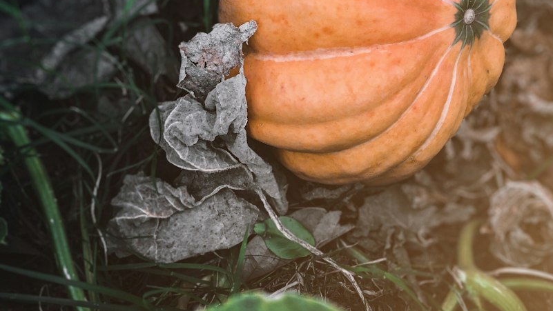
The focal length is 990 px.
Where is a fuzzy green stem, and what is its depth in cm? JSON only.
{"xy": [505, 309], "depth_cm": 57.1}
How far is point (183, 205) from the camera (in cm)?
54.4
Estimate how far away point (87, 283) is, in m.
0.544
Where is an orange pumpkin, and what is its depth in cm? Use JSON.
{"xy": [369, 3], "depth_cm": 50.0}
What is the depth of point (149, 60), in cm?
60.1
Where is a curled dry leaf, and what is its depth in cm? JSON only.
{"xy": [203, 163], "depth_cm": 52.8}
